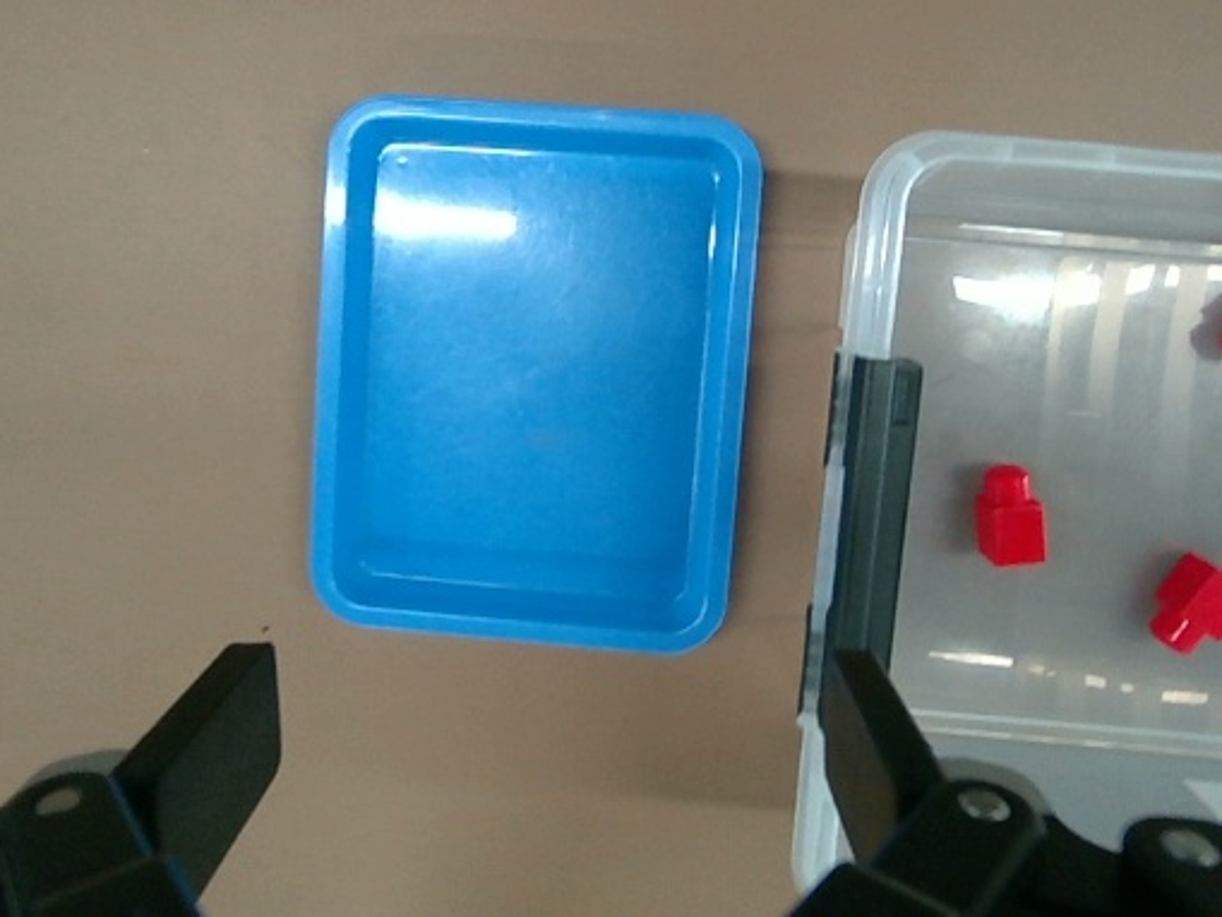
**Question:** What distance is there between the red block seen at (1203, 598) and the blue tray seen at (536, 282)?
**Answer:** around 45.6cm

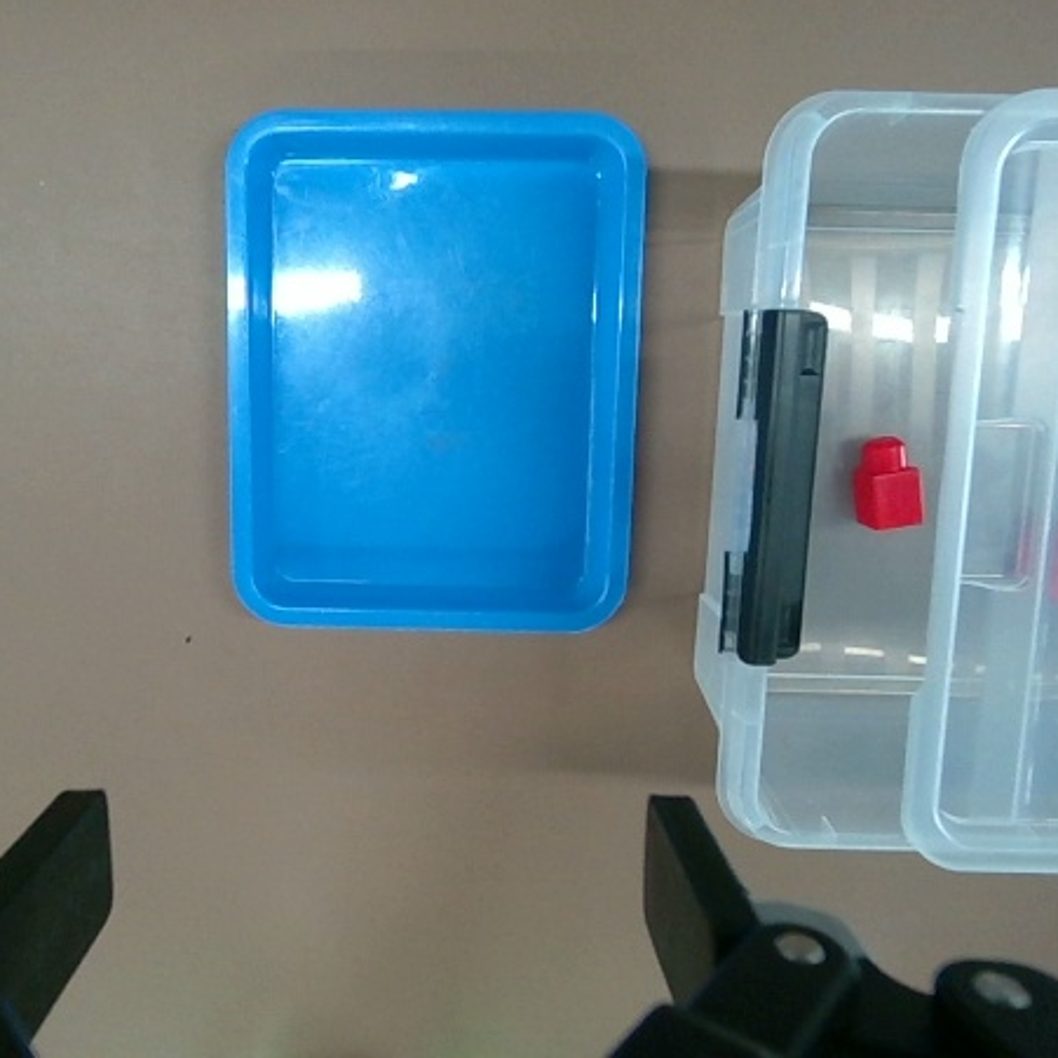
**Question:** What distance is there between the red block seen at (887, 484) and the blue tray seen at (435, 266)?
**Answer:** around 32.8cm

